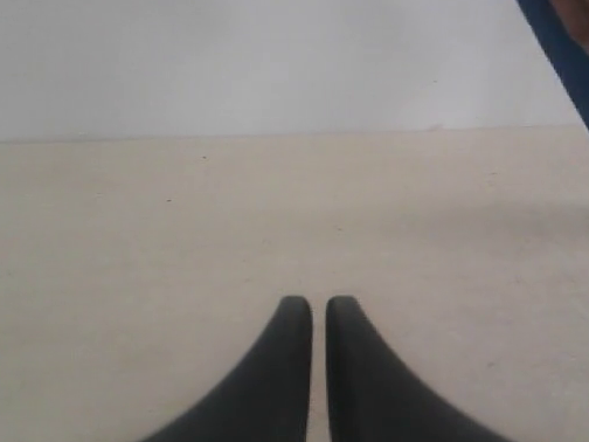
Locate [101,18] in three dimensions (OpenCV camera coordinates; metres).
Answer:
(-0.188, -0.198, 0.570)

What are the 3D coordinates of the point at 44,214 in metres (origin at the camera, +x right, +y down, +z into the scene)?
(-0.214, -0.006, 0.510)

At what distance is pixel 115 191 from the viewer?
552 mm

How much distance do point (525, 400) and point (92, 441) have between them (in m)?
0.26

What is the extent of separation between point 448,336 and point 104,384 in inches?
9.11

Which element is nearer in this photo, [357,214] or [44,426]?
[44,426]

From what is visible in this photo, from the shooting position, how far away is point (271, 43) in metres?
0.62

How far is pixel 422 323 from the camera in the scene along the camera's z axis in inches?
16.61

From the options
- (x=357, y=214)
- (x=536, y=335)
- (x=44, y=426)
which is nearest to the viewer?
(x=44, y=426)

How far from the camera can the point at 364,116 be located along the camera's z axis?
0.69 meters

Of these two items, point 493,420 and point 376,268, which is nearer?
point 493,420

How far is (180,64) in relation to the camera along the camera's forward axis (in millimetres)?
612

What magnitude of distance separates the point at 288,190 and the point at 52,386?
0.961ft

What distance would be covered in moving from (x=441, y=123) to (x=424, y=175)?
12.6 cm

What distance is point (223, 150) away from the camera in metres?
0.65

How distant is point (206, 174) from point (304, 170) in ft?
0.34

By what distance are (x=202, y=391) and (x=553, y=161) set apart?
52.1 centimetres

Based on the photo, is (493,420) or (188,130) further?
(188,130)

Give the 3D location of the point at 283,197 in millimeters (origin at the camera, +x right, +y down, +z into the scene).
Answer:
(-11, -24, 567)

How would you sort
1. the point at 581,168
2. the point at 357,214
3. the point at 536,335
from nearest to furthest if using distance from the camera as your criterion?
the point at 536,335 → the point at 357,214 → the point at 581,168

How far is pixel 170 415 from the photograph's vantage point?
341mm

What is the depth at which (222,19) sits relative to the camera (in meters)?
0.59

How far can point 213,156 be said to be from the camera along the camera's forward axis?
2.075ft
